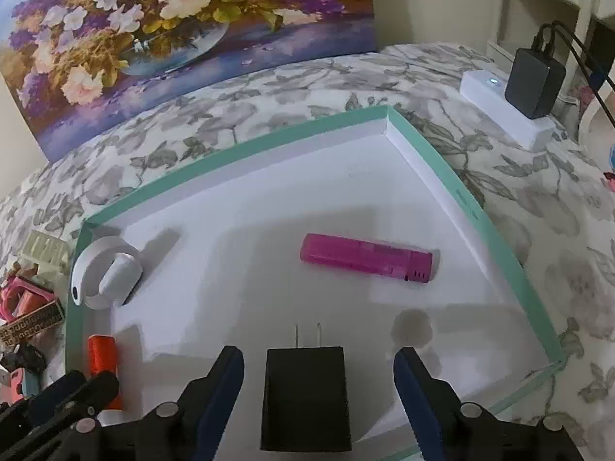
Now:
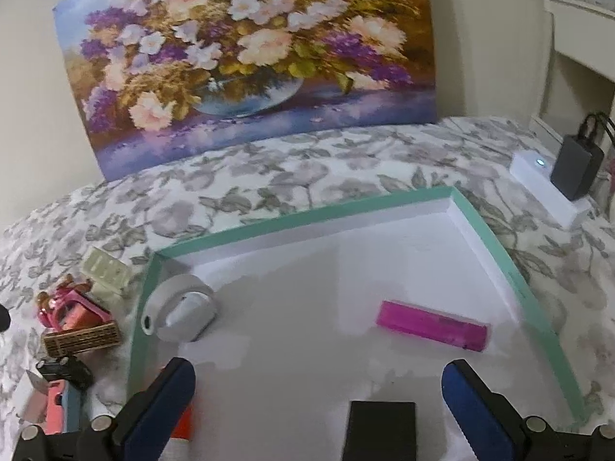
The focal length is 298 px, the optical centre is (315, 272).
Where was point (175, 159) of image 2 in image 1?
[111, 126]
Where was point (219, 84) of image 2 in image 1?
[144, 44]
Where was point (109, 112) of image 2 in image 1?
[43, 94]
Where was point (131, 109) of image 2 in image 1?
[63, 87]
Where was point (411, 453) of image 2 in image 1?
[337, 410]
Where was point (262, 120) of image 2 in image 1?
[191, 71]
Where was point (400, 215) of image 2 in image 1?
[329, 142]
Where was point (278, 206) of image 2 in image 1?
[203, 152]
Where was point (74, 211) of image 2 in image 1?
[23, 200]
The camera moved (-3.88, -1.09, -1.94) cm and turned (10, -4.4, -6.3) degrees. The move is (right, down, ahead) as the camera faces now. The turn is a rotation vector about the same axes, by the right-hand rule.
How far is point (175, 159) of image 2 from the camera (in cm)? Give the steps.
Match in image 1: (111, 126)
Lens distortion: too large to triangulate
Estimated depth ≈ 42.7 cm
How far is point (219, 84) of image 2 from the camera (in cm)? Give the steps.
Match in image 1: (144, 44)
Lens distortion: too large to triangulate
Estimated depth ≈ 35.2 cm
